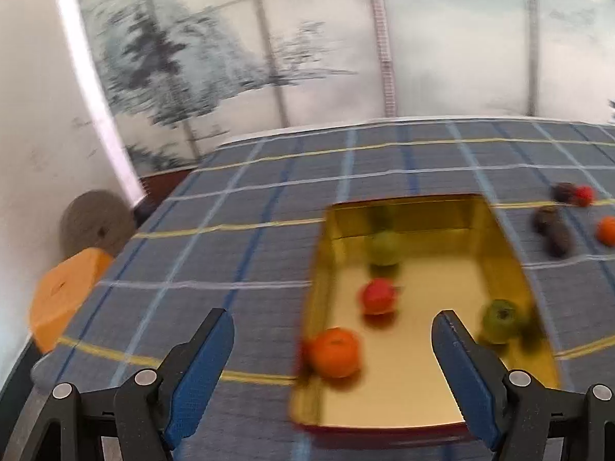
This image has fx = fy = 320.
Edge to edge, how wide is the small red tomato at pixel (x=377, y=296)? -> Close to 3.2cm.
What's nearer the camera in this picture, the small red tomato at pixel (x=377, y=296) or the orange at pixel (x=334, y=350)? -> Pretty sure it's the orange.
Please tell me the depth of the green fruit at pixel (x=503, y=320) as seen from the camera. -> I'd estimate 21.2cm.
